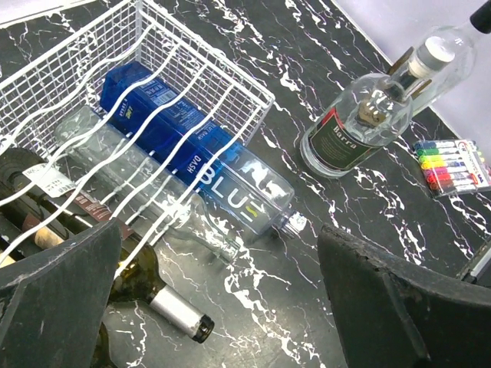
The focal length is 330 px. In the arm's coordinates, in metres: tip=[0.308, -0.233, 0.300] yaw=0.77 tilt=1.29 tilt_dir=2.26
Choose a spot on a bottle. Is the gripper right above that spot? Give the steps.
Bottle: pixel (11, 172)
Spot straight below the gripper: (164, 285)
Offset right in the image ≈ -0.166 m
Offset up in the image ≈ 0.106 m
Image right, in the arm's axes = (cos(yaw), sin(yaw)) = (cos(0.77), sin(0.77)) = (0.718, 0.696)
Image up, in the arm's axes = (-sin(yaw), cos(yaw)) = (-0.696, 0.718)
Move = offset right * image right + offset up * image up = -0.166 * (0.718, 0.696) + 0.106 * (-0.696, 0.718) = (-0.193, -0.039) m
Goal = tip + move = (0.308, -0.233) + (-0.193, -0.039) = (0.115, -0.272) m
Distance to move = sqrt((-0.193)^2 + (-0.039)^2) = 0.197 m
Lined up (within 0.02 m)? 0.197 >= 0.02, so no
